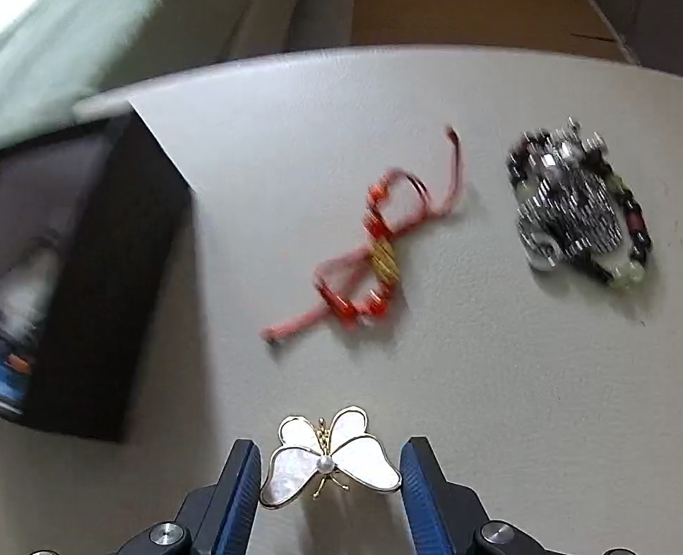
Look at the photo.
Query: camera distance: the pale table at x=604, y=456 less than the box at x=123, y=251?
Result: yep
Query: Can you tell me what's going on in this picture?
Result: A gripper is at a white butterfly ornament on a pale table, with a red cord bracelet, a dark beaded bracelet with silver pieces and a black box nearby.
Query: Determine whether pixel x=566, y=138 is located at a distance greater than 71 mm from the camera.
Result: yep
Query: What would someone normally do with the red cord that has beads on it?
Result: It is normally worn around the wrist as a bracelet.
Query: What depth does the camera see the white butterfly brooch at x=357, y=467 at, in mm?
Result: 107 mm
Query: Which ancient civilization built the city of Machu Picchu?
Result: Machu Picchu was built by the Inca.
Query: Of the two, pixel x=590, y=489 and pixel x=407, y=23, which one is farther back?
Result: pixel x=407, y=23
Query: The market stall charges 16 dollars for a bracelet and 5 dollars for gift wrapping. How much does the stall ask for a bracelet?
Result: 16 dollars
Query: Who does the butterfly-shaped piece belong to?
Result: The photo can't tell me who owns it.
